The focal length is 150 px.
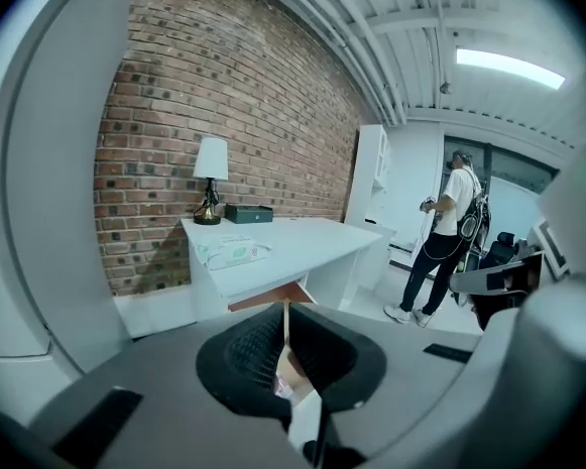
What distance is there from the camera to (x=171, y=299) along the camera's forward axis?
717 millimetres

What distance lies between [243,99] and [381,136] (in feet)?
5.934

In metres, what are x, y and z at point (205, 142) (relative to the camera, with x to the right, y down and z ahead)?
(-0.403, -0.425, 0.573)

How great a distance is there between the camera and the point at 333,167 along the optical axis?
1625 millimetres

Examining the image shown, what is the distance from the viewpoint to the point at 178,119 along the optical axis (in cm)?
51.7

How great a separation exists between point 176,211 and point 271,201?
2.160ft

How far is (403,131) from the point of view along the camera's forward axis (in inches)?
96.34

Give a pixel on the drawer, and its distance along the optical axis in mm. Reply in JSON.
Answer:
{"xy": [274, 298], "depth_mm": 599}

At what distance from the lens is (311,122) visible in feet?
3.841

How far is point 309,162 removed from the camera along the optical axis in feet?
4.290

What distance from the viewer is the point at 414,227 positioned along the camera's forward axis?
2607 mm

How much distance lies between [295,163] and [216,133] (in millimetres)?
666

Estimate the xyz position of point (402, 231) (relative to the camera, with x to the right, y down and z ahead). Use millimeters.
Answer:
(2239, -45, 2760)

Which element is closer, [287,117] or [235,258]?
[235,258]

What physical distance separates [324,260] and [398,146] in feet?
11.556

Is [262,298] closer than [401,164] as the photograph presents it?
Yes

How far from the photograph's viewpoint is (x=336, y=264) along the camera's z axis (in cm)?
113.6

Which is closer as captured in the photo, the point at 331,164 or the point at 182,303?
the point at 182,303
